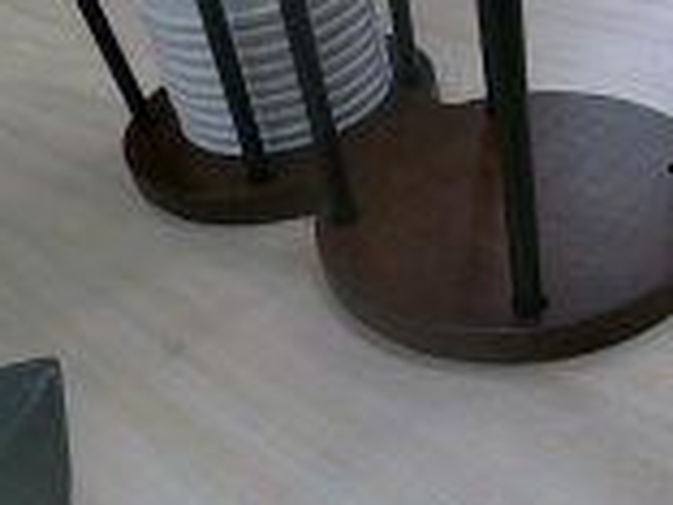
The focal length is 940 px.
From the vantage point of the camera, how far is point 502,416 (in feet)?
0.677

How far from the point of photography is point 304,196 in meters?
0.279

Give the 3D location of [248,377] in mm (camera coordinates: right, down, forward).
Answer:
(-22, 32, 234)

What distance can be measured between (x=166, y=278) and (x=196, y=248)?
15 mm

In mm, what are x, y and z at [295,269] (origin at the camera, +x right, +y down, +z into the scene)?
(-12, 5, 265)

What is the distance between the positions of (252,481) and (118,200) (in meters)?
0.140

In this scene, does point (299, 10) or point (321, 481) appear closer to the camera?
point (321, 481)

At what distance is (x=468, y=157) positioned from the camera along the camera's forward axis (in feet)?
0.891

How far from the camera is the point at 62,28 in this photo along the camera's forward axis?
1.487 ft

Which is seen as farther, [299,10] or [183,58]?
[183,58]

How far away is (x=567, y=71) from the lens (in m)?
0.322

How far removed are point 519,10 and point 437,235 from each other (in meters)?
0.085

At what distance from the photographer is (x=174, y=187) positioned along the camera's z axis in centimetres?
29.3

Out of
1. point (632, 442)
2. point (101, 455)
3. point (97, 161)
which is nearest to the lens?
point (632, 442)

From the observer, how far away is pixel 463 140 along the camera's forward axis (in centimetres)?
27.9

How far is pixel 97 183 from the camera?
0.330 meters

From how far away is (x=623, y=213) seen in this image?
0.237 metres

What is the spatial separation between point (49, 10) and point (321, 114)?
288 millimetres

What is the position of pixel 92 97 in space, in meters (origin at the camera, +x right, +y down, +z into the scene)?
(-0.098, -0.062, 0.386)

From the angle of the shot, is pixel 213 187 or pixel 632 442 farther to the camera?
pixel 213 187

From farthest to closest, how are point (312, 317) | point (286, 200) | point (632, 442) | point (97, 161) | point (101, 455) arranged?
point (97, 161) > point (286, 200) > point (312, 317) > point (101, 455) > point (632, 442)

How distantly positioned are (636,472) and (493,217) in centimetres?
8.2
